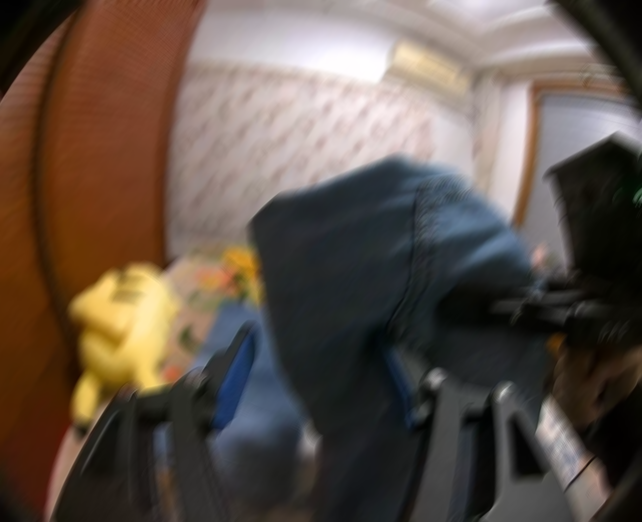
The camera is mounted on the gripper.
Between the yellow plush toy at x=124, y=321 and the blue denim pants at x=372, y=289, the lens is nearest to the blue denim pants.
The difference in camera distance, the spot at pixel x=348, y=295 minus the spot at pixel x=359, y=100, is -59.4 inches.
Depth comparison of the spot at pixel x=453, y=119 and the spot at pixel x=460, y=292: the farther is the spot at pixel x=453, y=119.
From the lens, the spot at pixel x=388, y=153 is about 71.9 inches away.
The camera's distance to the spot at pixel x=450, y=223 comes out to 4.0 inches.
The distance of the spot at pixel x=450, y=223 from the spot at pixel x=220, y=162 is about 77.5 inches.
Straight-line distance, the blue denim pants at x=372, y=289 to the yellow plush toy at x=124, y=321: 19.2 inches.
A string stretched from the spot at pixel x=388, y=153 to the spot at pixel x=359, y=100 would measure 19.7 inches.
